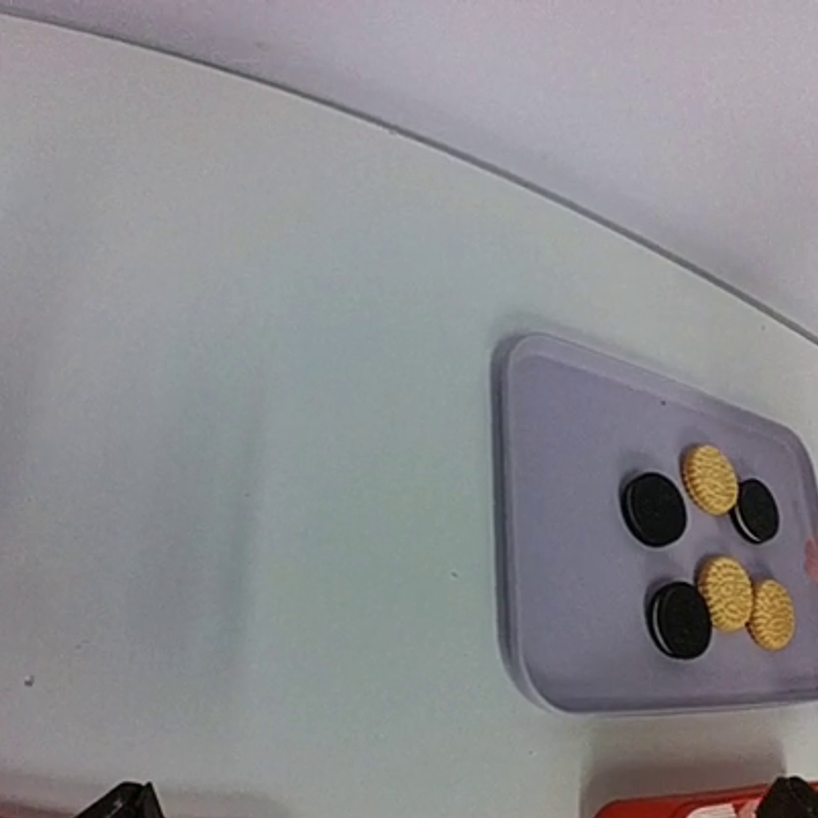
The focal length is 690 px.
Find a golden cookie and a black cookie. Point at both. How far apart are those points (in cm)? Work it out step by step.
Golden cookie: at (721, 580), depth ≈ 41.5 cm
Black cookie: at (676, 609), depth ≈ 38.7 cm
Gap in the image plane ≈ 4.1 cm
Depth gap = 41.5 - 38.7 = 2.8 cm
Total distance = √(gap in the image plane² + depth gap²) = √(4.1² + 2.8²) = 5.0 cm
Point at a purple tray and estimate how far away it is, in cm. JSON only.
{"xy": [587, 418], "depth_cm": 41.8}
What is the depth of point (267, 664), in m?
0.276
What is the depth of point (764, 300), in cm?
62.6
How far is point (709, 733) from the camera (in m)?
0.386
